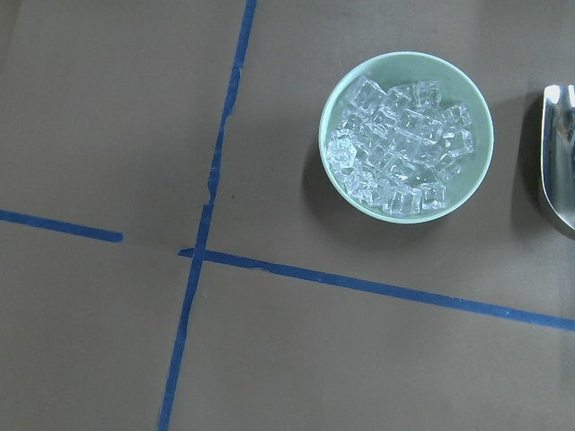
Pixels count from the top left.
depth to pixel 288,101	385 mm
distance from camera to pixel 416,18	386 mm
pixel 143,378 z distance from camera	377 mm
